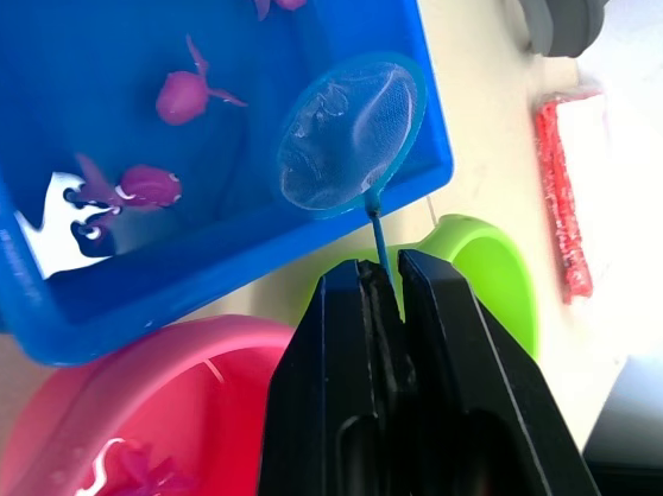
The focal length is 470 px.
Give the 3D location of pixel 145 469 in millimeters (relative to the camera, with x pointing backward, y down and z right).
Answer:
(-185, 88, -74)

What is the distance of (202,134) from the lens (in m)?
0.209

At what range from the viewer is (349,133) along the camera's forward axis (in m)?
0.169

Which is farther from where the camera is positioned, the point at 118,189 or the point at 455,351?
the point at 118,189

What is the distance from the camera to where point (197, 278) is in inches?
6.09

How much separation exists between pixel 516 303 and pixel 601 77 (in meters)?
0.472

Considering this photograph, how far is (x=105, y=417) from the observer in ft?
0.393

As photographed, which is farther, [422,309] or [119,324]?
[119,324]

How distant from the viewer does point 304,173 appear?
17.9 centimetres

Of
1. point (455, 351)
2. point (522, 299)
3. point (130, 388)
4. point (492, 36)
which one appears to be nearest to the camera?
point (455, 351)

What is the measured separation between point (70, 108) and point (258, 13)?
10.4 centimetres

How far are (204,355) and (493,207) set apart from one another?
1.040 feet

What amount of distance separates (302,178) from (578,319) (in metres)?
0.434

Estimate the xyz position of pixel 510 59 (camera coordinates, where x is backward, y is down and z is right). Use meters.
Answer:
(-0.425, -0.174, 0.165)

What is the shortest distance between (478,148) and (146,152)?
279mm

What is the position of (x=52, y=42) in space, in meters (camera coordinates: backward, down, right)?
(-0.173, -0.076, -0.102)

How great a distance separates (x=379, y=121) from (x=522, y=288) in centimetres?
15.4

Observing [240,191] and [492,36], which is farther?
[492,36]

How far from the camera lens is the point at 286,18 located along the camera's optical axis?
0.241 meters

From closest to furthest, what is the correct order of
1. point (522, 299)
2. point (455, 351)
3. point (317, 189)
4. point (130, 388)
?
point (455, 351) → point (130, 388) → point (317, 189) → point (522, 299)

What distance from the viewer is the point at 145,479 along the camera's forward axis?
18.4 cm

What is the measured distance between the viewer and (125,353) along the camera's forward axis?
5.54 inches

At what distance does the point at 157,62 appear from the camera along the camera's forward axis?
0.636 ft
